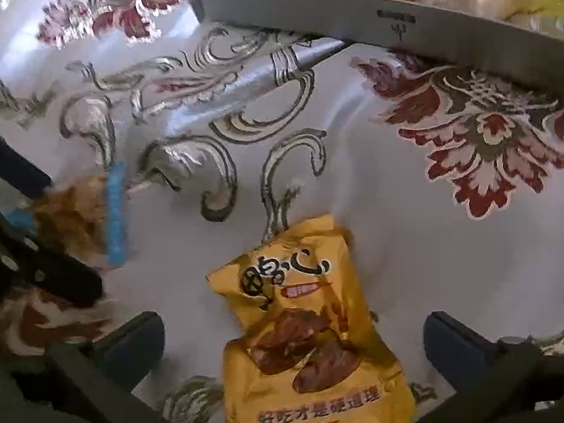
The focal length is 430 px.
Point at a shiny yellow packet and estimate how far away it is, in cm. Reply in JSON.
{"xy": [310, 366], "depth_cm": 13.2}
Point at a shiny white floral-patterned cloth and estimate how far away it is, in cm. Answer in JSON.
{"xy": [484, 201], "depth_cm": 16.9}
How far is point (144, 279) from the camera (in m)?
0.194
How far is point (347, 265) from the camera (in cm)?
15.6
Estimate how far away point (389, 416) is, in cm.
11.9
